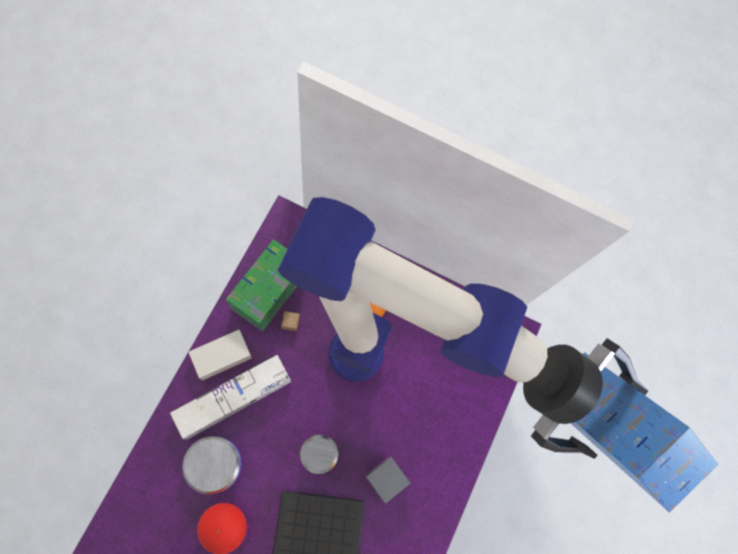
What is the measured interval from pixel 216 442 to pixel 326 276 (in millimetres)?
537

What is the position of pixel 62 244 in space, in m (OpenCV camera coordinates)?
(-0.817, -0.087, 1.749)

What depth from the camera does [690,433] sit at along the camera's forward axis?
2.266 feet

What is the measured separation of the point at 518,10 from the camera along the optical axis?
2.060 meters

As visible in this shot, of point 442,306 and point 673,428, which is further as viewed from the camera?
point 673,428

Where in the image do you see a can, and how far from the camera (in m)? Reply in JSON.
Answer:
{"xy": [319, 454], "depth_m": 0.920}

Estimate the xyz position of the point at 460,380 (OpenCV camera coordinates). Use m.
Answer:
(0.154, 0.174, 1.098)

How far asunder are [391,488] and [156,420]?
1.268 feet

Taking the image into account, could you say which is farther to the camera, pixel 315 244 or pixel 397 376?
pixel 397 376

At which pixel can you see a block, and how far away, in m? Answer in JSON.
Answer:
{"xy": [220, 355], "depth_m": 1.047}

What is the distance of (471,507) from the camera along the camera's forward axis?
5.428 feet

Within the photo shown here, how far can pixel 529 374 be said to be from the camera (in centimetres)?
68.2

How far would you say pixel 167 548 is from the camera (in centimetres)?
99.5

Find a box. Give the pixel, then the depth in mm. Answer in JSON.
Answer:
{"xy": [230, 397], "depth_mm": 1024}

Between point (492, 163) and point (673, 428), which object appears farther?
point (492, 163)

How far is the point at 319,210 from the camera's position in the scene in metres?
0.596

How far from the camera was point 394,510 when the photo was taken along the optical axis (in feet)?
3.399

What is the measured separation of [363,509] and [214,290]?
35.18 inches

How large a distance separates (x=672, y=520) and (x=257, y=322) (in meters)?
1.281

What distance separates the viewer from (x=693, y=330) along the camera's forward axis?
5.991 ft
